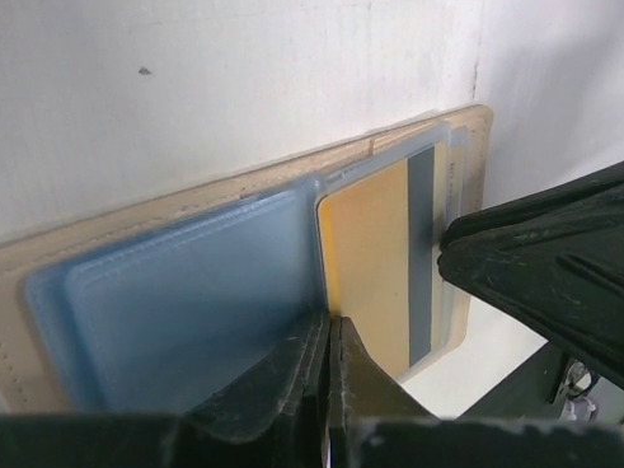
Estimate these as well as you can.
- distance camera to pixel (x=111, y=223): 4.0 inches
- depth order pixel (x=488, y=408) vs pixel (x=285, y=244) - farther: Pixel (x=488, y=408)
- proximity winner pixel (x=14, y=354) vs pixel (x=427, y=22): Pixel (x=14, y=354)
